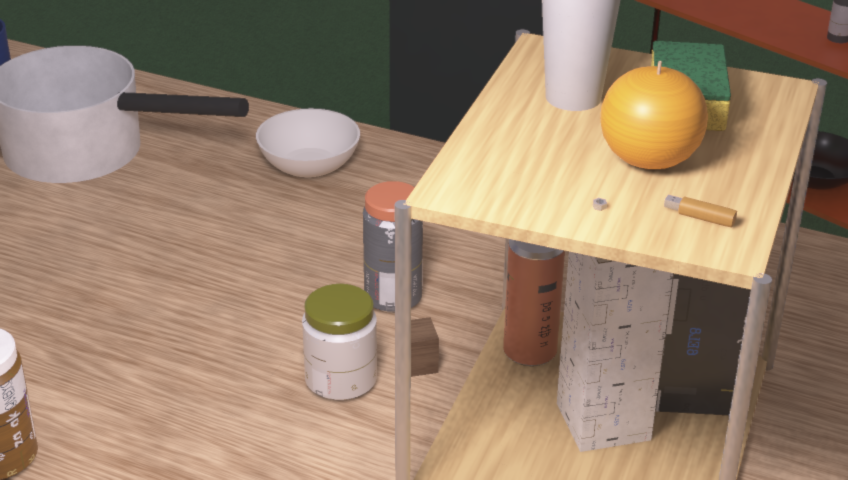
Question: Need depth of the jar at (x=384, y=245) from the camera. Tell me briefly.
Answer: Approximately 143 centimetres.

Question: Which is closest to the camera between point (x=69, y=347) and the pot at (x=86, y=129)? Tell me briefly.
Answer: Point (x=69, y=347) is nearer the lens.

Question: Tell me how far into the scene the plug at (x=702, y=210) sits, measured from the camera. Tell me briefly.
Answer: The camera is 105 centimetres from the plug at (x=702, y=210).

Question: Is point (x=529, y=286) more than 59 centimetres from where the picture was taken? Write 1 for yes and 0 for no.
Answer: 1

